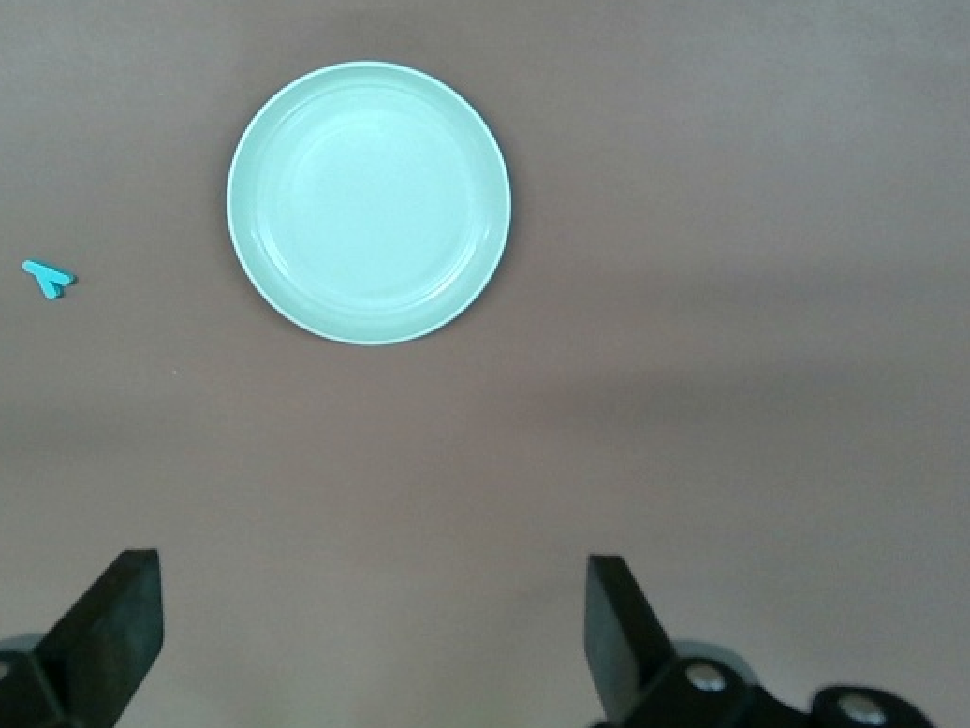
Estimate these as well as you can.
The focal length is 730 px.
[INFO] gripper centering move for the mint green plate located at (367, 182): Left by 0.03 metres and up by 0.11 metres
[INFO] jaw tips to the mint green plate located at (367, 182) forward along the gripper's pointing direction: 0.38 metres
